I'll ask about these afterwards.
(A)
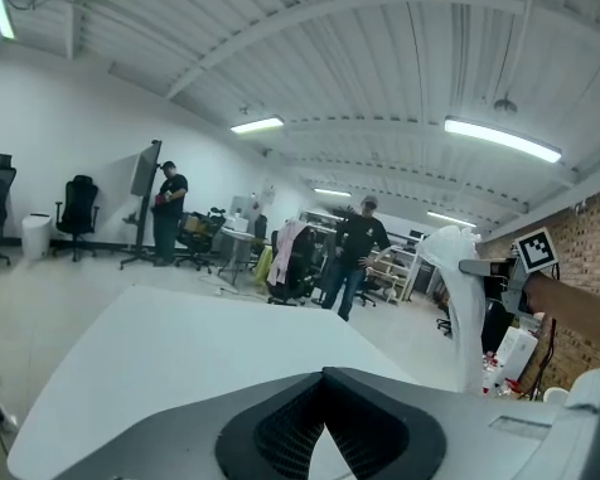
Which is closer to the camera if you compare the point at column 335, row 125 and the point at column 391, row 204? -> the point at column 335, row 125
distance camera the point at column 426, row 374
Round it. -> 1.5 m
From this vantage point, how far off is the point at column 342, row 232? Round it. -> 2.3 m
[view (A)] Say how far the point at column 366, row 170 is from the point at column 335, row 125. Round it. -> 1.5 m
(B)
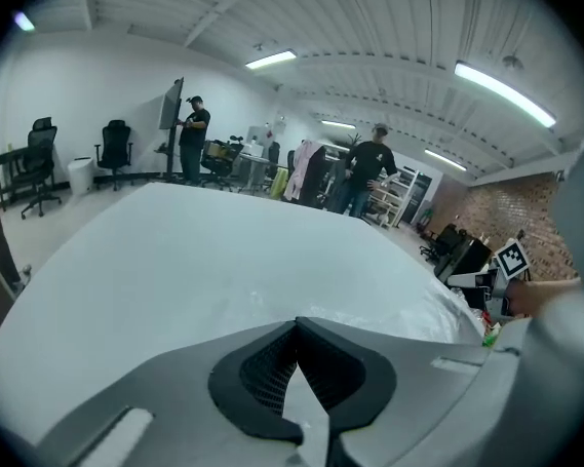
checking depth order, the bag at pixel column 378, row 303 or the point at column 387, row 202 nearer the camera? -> the bag at pixel column 378, row 303
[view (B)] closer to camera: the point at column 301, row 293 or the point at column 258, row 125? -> the point at column 301, row 293
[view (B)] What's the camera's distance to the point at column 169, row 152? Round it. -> 2.1 m
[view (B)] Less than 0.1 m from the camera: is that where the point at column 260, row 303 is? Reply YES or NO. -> NO
